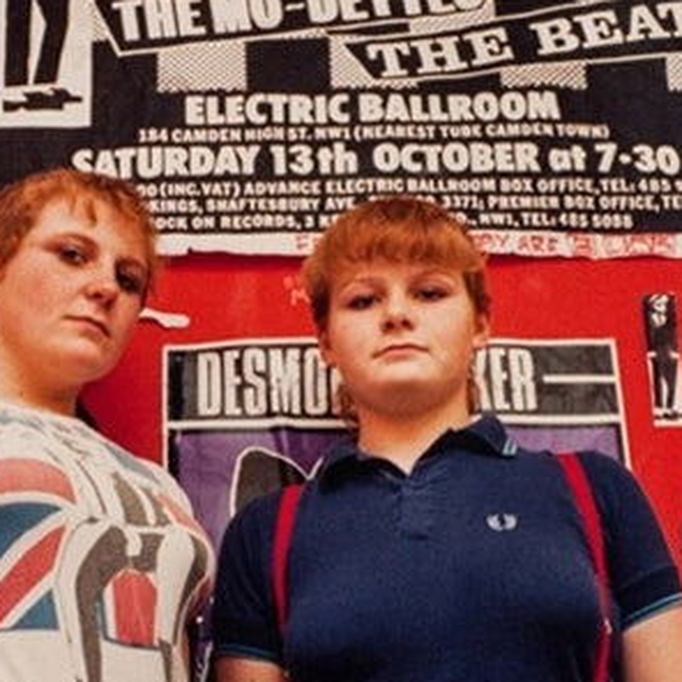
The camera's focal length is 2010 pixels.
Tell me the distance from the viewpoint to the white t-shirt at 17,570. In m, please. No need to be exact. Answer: 1.9
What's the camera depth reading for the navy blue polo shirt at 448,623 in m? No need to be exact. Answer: 2.0
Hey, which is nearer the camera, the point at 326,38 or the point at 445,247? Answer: point at 445,247
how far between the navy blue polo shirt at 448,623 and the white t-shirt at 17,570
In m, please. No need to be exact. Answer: 0.4
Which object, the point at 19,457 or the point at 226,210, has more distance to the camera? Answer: point at 226,210
